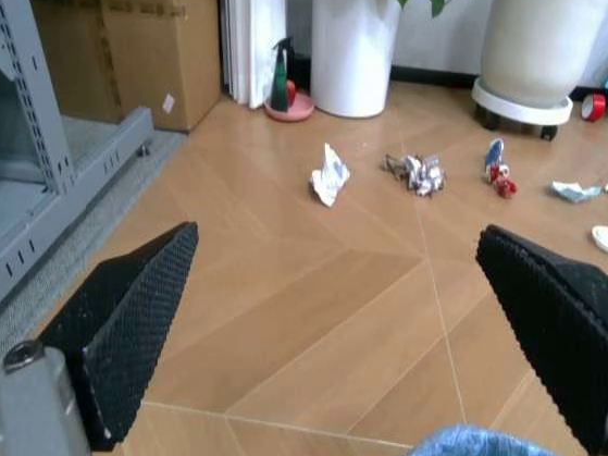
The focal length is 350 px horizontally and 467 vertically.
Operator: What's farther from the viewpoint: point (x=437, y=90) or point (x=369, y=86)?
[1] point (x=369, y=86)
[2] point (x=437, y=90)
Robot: 2
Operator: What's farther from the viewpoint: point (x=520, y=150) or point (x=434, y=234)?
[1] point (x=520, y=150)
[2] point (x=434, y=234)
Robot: 1
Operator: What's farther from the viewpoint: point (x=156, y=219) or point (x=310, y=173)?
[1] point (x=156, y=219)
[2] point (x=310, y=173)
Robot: 2
